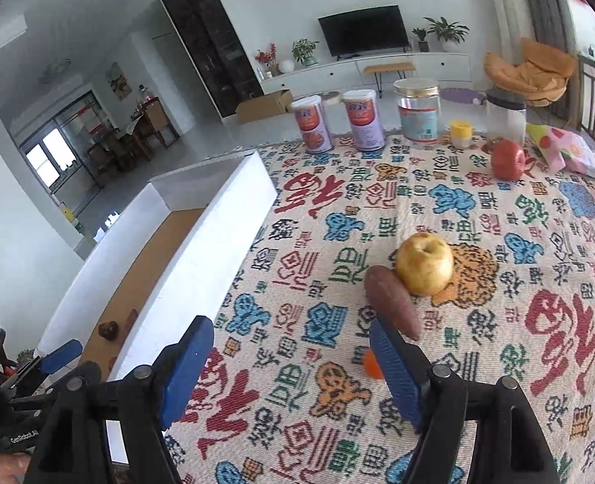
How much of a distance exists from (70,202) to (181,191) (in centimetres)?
546.3

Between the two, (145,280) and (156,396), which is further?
(145,280)

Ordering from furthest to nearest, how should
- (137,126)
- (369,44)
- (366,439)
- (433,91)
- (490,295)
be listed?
(137,126), (369,44), (433,91), (490,295), (366,439)

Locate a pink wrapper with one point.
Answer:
(571, 151)

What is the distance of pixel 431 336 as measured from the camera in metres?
0.22

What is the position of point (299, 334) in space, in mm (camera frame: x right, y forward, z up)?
(3, 275, -102)

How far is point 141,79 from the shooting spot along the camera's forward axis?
126.94 inches

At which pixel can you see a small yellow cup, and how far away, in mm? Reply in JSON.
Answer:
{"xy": [461, 133], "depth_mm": 389}

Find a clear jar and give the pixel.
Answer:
[418, 112]

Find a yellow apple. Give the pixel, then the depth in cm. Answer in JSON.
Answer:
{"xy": [424, 268], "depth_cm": 22.4}

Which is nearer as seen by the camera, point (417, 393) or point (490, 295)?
point (417, 393)

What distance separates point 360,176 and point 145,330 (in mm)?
405

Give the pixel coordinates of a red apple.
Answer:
(508, 159)

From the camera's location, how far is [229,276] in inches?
14.09

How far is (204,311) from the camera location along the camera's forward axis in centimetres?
30.8

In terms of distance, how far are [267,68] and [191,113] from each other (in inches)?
83.95

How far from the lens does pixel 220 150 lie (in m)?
2.54

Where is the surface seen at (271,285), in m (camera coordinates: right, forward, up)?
(-0.035, 0.338, -0.057)

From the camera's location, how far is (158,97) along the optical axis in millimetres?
3439

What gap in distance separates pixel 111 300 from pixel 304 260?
424 mm

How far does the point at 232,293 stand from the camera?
350mm

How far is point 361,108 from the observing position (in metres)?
0.42
